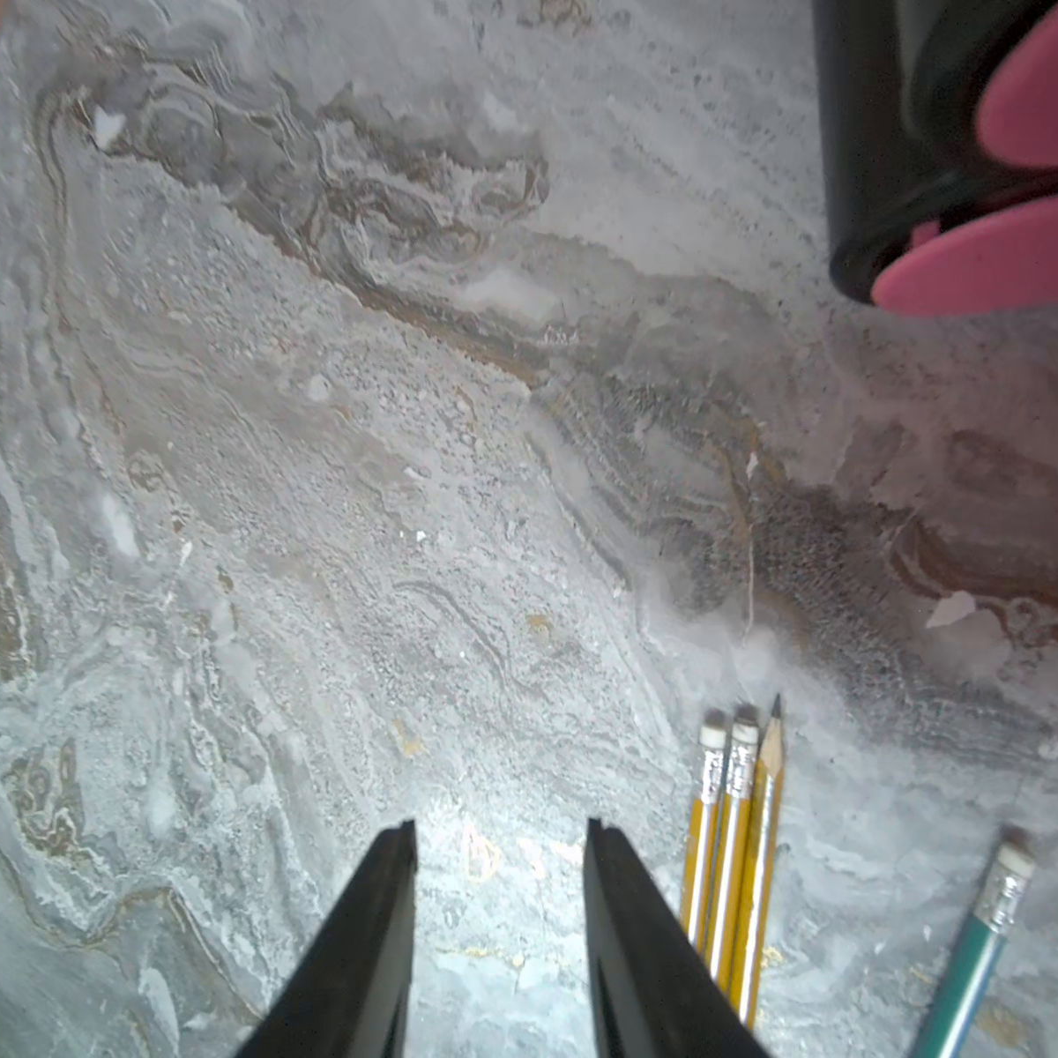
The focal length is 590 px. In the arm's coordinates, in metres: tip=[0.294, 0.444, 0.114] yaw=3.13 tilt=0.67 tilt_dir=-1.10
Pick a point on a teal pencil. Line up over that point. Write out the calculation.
Teal pencil: at (982, 938)
Where the gripper would land: (614, 732)
Error right in the picture: about 0.093 m
Error up in the picture: about -0.040 m
Picture right, in the arm's axes = (cos(yaw), sin(yaw)) = (cos(3.13), sin(3.13)) = (-1.000, 0.012)
Picture up, in the arm's axes = (-sin(yaw), cos(yaw)) = (-0.012, -1.000)
Move = error right * picture right + error up * picture up = 0.093 * (-1.000, 0.012) + (-0.040) * (-0.012, -1.000) = (-0.093, 0.041) m
Goal = tip + move = (0.294, 0.444) + (-0.093, 0.041) = (0.201, 0.485) m
Length of the move = sqrt((-0.093)^2 + 0.041^2) = 0.102 m
Lined up before moving (within 0.02 m)? 0.102 >= 0.02, so no
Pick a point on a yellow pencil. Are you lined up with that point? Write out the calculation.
Yellow pencil: at (771, 762)
Where the gripper would land: (614, 732)
Error right in the picture: about 0.045 m
Error up in the picture: about -0.002 m
Picture right, in the arm's axes = (cos(yaw), sin(yaw)) = (cos(3.13), sin(3.13)) = (-1.000, 0.012)
Picture up, in the arm's axes = (-sin(yaw), cos(yaw)) = (-0.012, -1.000)
Move = error right * picture right + error up * picture up = 0.045 * (-1.000, 0.012) + (-0.002) * (-0.012, -1.000) = (-0.045, 0.003) m
Goal = tip + move = (0.294, 0.444) + (-0.045, 0.003) = (0.249, 0.447) m
Length of the move = sqrt((-0.045)^2 + 0.003^2) = 0.045 m
Lined up (within 0.02 m)? 0.045 >= 0.02, so no
